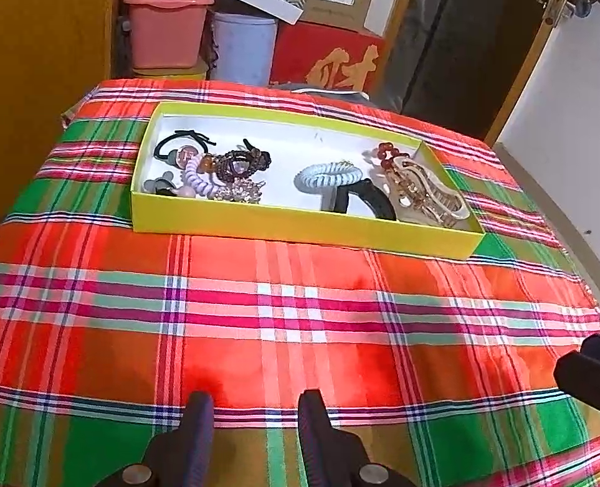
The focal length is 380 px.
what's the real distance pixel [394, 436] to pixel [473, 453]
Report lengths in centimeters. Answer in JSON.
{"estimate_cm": 5.8}
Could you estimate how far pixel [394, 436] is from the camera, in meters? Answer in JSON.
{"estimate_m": 0.190}
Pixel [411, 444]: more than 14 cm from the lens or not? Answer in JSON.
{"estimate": true}
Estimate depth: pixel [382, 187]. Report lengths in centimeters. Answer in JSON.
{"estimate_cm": 36.7}
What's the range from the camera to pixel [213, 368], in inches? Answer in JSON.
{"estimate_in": 7.6}
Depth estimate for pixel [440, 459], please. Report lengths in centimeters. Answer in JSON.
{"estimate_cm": 18.5}
